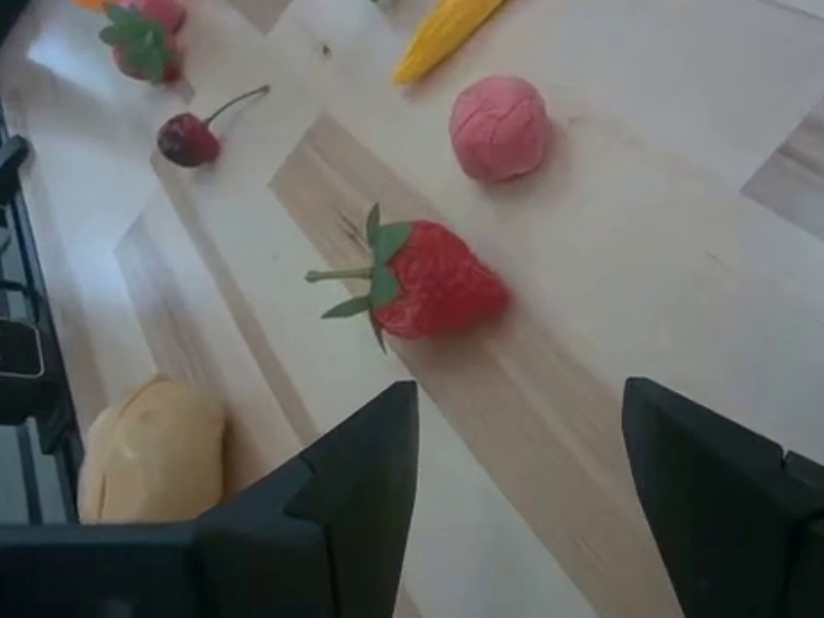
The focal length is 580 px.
Query: If a marble started at the cherry at <189, 139> and rolled straight toward the left edge of the photo, would it cross the photo's centre line?
A) yes
B) no
Result: B
Query: If a level laser beam moves downward across the image from its top, which of the strawberry at <428, 285> or the pink ball does it cross first?
A) the strawberry
B) the pink ball
Result: B
Query: If you reflected this image in a mirror held along its side edge, would the reflection show the yellow pod to the right or left of the cherry at <189, 139>?
A) left
B) right
Result: A
Query: Flicking between left and right images of a stereo camera here, which would appear to jump less: the cherry at <189, 139> or the strawberry at <428, 285>?
A) the strawberry
B) the cherry
Result: B
Query: Would the camera flash's light be stronger by the time it reached the pink ball than at the cherry at <189, 139>?
A) no
B) yes
Result: B
Query: A scan reads the image's pixels row by row starting from the top. Which does it reach first, the strawberry at <428, 285> or the pink ball?
A) the strawberry
B) the pink ball
Result: B
